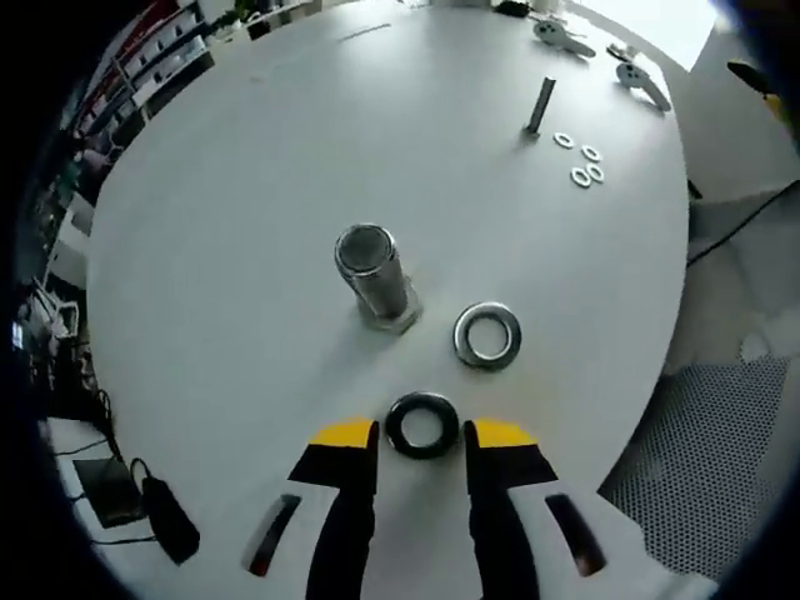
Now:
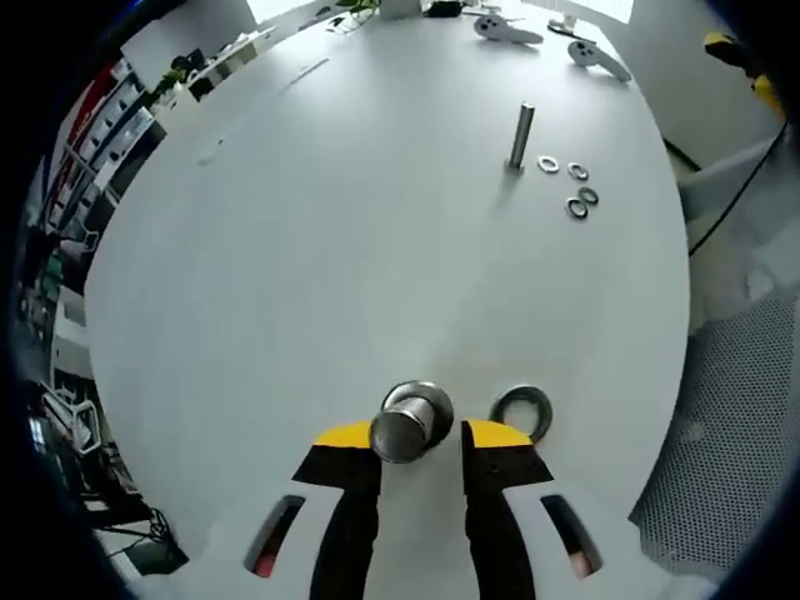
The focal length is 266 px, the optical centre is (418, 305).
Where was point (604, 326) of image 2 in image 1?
[589, 281]
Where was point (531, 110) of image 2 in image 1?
[553, 82]
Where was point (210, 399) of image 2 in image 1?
[195, 275]
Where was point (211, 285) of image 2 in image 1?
[231, 179]
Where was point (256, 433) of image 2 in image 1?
[226, 307]
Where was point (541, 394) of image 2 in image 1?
[514, 322]
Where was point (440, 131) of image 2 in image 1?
[472, 96]
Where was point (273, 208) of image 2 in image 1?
[306, 125]
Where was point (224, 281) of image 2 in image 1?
[244, 176]
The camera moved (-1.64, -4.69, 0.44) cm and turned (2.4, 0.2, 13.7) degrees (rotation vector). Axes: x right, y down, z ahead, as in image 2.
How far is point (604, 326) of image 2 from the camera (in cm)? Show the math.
In image 1: (589, 281)
Lens distortion: too large to triangulate
Depth by eye ≈ 13.7 cm
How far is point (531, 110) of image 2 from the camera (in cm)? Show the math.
In image 1: (553, 82)
Lens distortion: too large to triangulate
Depth by eye ≈ 12.1 cm
